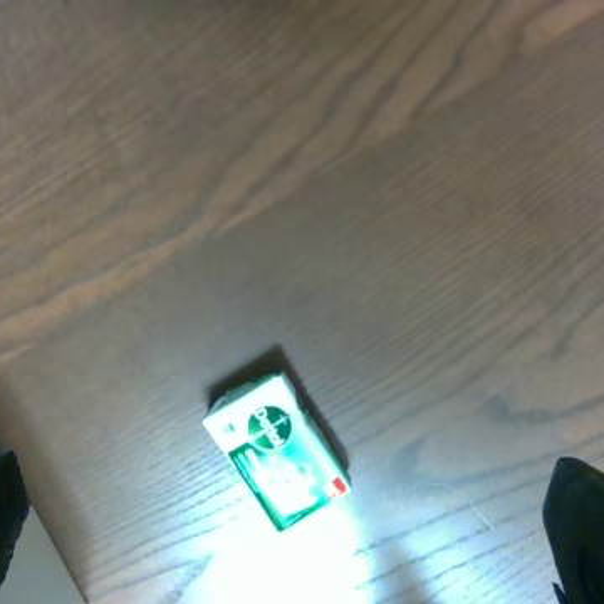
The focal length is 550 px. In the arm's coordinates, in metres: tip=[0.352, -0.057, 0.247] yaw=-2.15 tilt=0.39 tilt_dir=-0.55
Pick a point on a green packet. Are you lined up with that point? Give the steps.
Green packet: pixel (265, 430)
Going straight down, the gripper lands at: (284, 339)
Offset right in the picture ≈ -0.010 m
Offset up in the picture ≈ -0.052 m
Picture right, in the arm's axes = (cos(yaw), sin(yaw)) = (cos(-2.15), sin(-2.15)) = (-0.547, -0.837)
Picture up, in the arm's axes = (-sin(yaw), cos(yaw)) = (0.837, -0.547)
Move = offset right * picture right + offset up * picture up = -0.010 * (-0.547, -0.837) + (-0.052) * (0.837, -0.547) = (-0.038, 0.037) m
Goal = tip + move = (0.352, -0.057) + (-0.038, 0.037) = (0.314, -0.020) m
Length of the move = sqrt((-0.038)^2 + 0.037^2) = 0.053 m
Lined up (within 0.02 m)? 0.053 >= 0.02, so no
